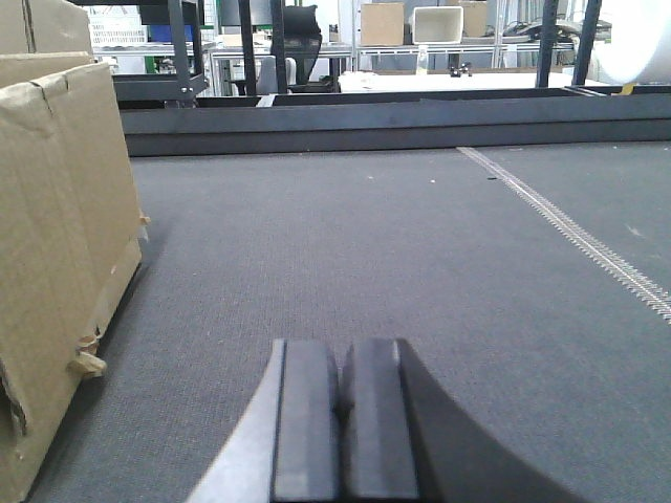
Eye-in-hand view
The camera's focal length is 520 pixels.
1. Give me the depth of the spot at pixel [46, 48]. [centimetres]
93.5
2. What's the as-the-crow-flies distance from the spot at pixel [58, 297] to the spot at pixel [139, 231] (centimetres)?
20.6
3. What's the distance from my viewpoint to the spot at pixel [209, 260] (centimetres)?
53.1
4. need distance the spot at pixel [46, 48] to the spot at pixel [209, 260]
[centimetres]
66.4
